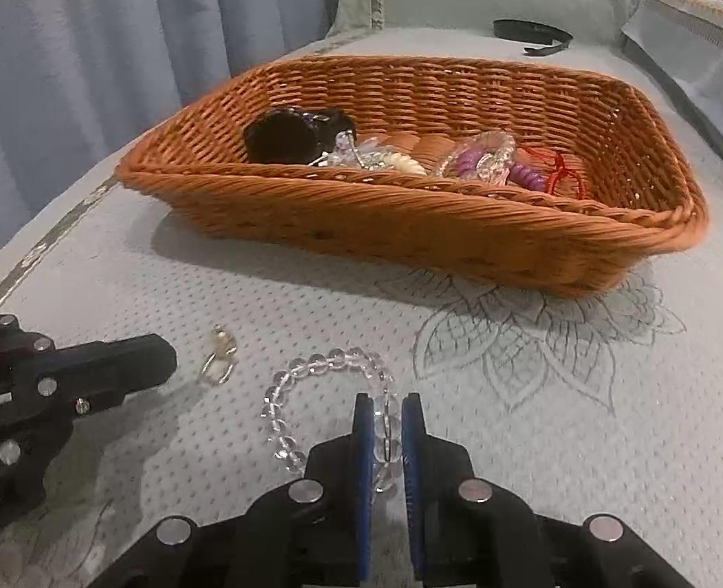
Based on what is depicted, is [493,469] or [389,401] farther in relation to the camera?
[389,401]

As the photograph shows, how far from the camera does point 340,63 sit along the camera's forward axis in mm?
289

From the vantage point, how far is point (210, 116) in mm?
260

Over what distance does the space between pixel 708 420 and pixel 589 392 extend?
58 mm

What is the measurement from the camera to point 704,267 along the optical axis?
0.188m

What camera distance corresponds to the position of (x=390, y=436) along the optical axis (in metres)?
0.142

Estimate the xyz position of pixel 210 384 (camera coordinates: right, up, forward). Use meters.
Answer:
(-0.063, -0.037, 0.166)

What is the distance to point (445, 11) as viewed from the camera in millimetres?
868

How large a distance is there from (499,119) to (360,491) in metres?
0.263

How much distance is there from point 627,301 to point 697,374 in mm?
51

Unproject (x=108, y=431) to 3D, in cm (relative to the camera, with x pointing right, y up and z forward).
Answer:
(-11.1, -5.8, 15.4)

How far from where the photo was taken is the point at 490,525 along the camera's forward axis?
0.223 feet

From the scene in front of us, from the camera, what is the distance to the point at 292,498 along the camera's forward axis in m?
0.076

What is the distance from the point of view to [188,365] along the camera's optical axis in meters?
0.174

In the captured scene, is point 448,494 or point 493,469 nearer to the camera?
point 448,494

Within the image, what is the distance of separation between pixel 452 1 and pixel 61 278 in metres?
1.027

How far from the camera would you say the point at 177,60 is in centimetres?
63.6

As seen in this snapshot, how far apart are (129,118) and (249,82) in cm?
44.8

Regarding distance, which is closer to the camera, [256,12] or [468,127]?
[468,127]

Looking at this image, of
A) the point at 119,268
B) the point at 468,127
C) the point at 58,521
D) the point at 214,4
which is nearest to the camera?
the point at 58,521

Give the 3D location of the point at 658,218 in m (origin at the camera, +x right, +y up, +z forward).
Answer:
(0.098, 0.026, 0.114)

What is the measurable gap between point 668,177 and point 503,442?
5.09 inches

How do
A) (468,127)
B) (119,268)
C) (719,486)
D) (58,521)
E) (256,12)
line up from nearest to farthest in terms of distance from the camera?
1. (719,486)
2. (58,521)
3. (119,268)
4. (468,127)
5. (256,12)
